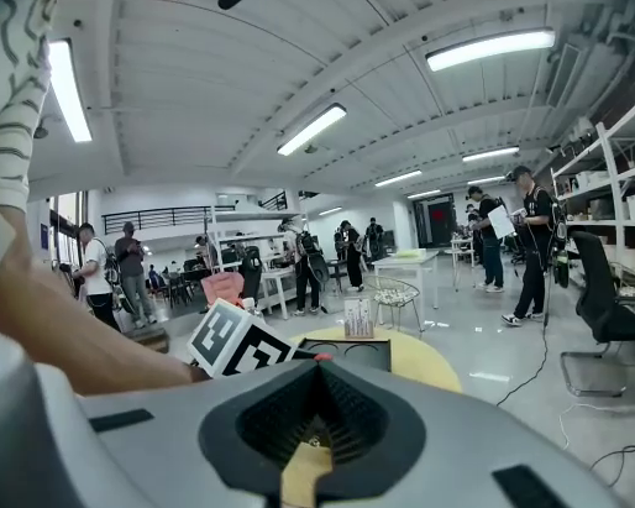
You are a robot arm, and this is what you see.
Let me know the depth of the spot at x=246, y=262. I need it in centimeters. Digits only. 159.5
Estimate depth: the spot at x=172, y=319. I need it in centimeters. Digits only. 288.6
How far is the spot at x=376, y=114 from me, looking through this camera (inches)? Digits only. 94.6
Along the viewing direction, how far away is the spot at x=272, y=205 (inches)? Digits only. 212.3
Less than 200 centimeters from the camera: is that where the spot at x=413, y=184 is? Nope
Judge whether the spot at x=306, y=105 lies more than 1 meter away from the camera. Yep
